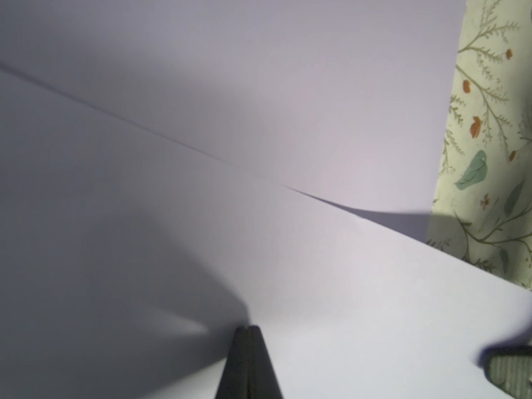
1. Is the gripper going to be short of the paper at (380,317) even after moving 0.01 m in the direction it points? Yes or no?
yes
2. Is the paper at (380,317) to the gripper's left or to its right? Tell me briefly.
To grasp the paper at (380,317), the jaws have to slide right.
